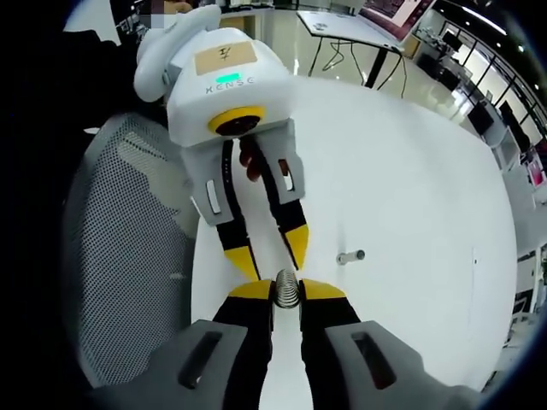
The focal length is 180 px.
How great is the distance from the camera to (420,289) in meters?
0.21

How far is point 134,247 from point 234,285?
139 mm

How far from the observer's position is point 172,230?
0.723ft

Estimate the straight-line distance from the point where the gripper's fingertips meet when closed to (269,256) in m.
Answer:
0.11

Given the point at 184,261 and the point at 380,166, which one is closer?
the point at 184,261

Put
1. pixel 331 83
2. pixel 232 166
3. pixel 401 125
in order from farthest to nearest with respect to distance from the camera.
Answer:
pixel 331 83
pixel 401 125
pixel 232 166

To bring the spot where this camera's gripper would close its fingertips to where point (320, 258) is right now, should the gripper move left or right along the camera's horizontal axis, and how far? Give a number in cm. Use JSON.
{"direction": "right", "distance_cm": 4.9}

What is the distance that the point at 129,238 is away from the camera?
0.515 feet

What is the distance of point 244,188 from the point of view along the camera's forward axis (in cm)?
26.6

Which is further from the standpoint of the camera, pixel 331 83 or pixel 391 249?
pixel 331 83

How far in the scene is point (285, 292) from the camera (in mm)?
111

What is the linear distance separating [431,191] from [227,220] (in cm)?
38.0

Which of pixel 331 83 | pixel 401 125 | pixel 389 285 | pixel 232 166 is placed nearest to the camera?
pixel 389 285

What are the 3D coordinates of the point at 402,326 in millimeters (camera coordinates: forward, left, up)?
(185, -191, -195)

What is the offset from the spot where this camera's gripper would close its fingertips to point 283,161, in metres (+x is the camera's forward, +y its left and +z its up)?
(0.013, 0.002, 0.095)

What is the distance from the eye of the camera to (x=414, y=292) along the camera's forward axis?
0.21m

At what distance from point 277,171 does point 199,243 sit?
0.552 ft

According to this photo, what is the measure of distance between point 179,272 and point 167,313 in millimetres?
67

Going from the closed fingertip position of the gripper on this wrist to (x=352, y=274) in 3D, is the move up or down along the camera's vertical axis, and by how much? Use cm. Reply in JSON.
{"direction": "down", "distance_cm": 3.7}

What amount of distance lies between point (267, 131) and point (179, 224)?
0.19 m

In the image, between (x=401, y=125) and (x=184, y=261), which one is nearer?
(x=184, y=261)

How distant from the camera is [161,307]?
0.17m

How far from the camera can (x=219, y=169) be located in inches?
4.85

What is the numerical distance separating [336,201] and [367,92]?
1.176 ft

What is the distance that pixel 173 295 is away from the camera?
0.660 ft

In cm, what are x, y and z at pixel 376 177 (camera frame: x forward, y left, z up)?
(28.1, -16.7, 4.5)

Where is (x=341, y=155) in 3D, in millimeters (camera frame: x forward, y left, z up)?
(295, -106, 84)
